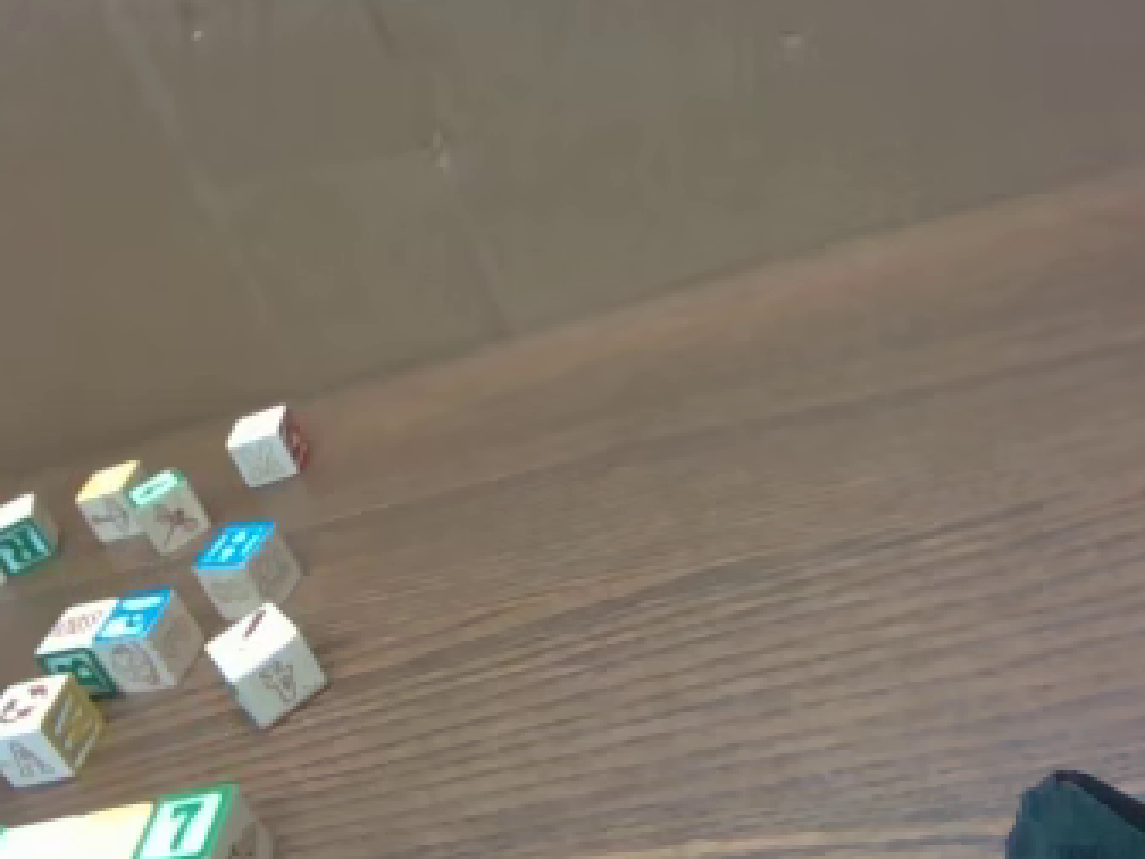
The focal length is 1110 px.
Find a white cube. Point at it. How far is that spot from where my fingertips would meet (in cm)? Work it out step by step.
Where the fingertips would meet: at (485, 828), depth ~ 9.5 cm
White cube: at (260, 652), depth ~ 40.9 cm
Ahead = object depth - fingertip depth = 40.9 - 9.5 = 31.4 cm
Right of the fingertips ~ -8.4 cm
Down from the fingertips ~ 5.1 cm
Total distance = sqrt(ahead**2 + right**2 + down**2) = sqrt(31.4**2 + (-8.4)**2 + 5.1**2) = 32.9 cm
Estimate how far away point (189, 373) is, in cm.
71.2
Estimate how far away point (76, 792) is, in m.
0.43
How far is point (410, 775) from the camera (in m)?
0.37
